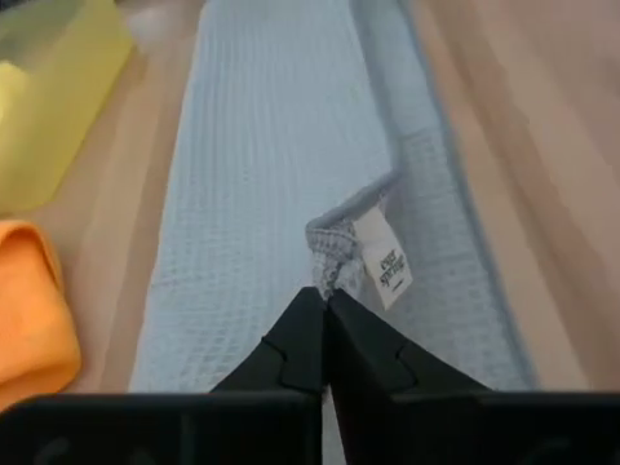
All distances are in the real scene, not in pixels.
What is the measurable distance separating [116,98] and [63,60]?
0.055 m

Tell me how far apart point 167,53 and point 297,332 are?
0.424 meters

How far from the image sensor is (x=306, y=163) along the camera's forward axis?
258 millimetres

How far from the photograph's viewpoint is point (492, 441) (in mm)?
37

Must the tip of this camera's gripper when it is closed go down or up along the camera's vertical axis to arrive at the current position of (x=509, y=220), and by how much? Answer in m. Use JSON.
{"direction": "up", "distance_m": 0.026}

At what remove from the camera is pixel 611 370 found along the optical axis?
16.6 centimetres

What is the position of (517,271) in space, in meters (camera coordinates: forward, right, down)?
(0.197, 0.095, 0.018)

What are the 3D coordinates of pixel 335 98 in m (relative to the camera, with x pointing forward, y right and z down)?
(0.287, 0.017, -0.091)

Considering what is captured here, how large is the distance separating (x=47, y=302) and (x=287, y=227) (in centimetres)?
16.1

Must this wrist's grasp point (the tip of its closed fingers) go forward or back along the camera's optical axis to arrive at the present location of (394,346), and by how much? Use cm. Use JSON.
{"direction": "back", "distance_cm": 3.7}

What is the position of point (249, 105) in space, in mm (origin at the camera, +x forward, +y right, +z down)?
(306, -45, -94)

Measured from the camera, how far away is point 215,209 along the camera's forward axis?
25.7 centimetres

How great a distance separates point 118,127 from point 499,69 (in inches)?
12.35

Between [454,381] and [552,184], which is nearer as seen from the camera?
[454,381]

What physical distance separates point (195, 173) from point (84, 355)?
0.134 meters

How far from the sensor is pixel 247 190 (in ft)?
0.851

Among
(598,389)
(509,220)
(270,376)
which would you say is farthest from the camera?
(509,220)

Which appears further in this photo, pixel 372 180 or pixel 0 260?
pixel 0 260

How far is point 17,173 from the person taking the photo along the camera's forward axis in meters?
0.324

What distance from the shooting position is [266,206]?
0.247 meters

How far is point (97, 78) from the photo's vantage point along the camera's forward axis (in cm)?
40.3

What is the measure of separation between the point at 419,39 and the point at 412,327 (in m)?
0.216

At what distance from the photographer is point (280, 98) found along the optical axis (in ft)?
0.988

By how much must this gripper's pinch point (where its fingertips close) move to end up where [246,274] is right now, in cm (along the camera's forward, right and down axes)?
(11.3, -3.8, 0.2)

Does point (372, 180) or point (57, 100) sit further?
point (57, 100)

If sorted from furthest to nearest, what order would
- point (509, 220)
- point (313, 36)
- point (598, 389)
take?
point (313, 36), point (509, 220), point (598, 389)

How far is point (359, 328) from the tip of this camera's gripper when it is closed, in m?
0.030
